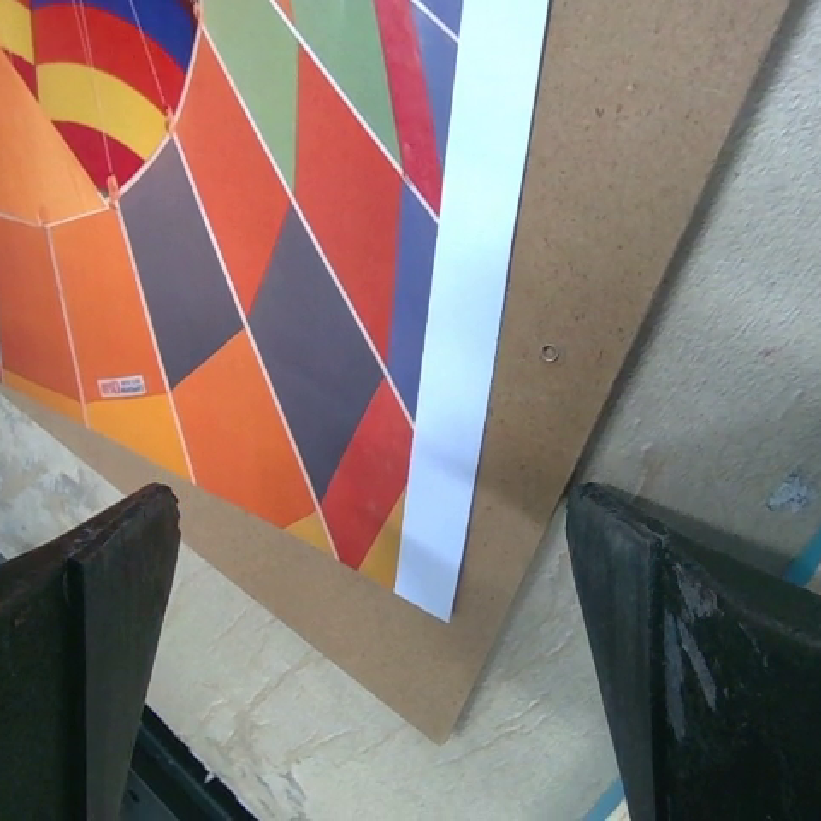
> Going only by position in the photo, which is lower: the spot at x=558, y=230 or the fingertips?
the fingertips
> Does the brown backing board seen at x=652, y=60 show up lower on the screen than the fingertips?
no
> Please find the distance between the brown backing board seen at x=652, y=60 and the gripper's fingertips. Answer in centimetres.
9.2 centimetres
